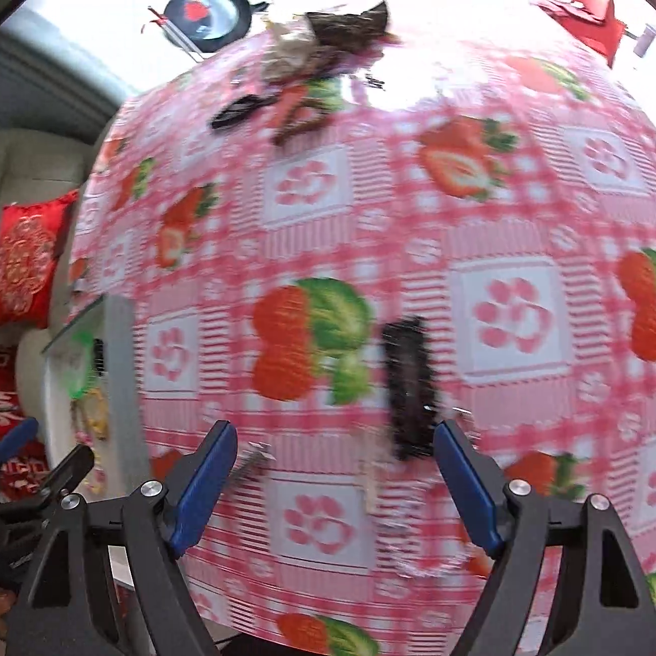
If the wrist camera were aimed at the black beaded hair clip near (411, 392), which way should it pan to aim at the black barrette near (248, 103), right or left?
left
If a depth cutoff kept only the closer of the black beaded hair clip and the black barrette, would the black beaded hair clip be cut out?
no
To get the black beaded hair clip sharp after focusing on the black barrette, would the focus have to move closer in?
yes
After a horizontal flip of the picture, would the black beaded hair clip sit further to the left or right than the black barrette?
left
